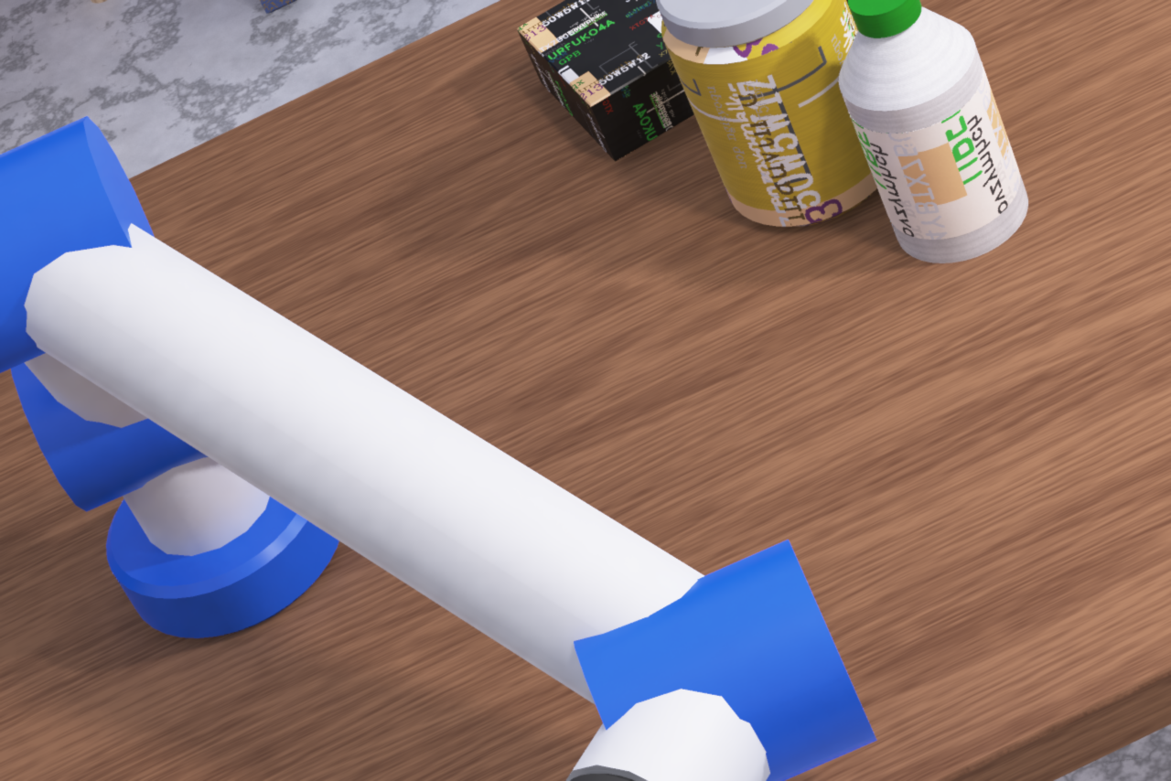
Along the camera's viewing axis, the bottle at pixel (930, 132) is 1.53 metres out.
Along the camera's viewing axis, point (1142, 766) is 2.18 metres out.
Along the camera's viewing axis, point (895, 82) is 1.52 metres out.
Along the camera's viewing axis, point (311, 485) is 1.33 metres out.
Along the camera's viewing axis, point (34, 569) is 1.65 metres out.
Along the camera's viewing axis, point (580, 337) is 1.63 metres out.
